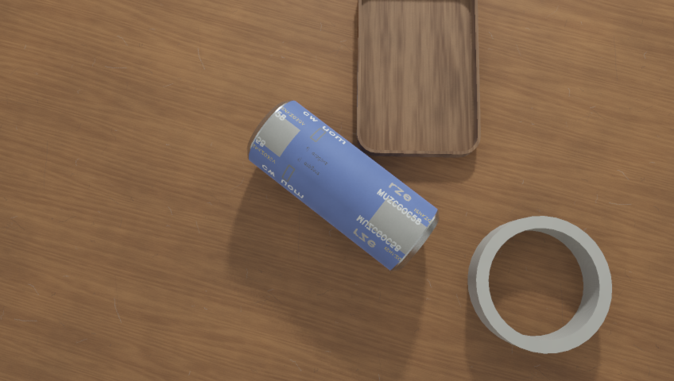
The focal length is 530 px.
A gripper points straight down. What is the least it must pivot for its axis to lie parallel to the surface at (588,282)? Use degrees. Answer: 0
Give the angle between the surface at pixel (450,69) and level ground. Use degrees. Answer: 0
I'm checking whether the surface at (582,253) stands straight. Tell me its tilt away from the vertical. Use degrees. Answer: 0
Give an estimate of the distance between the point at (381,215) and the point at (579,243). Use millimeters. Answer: 144
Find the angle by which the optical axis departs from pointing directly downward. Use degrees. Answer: 8
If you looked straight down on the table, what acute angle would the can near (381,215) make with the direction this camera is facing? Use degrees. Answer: 52
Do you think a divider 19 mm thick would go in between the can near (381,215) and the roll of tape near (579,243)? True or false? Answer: True
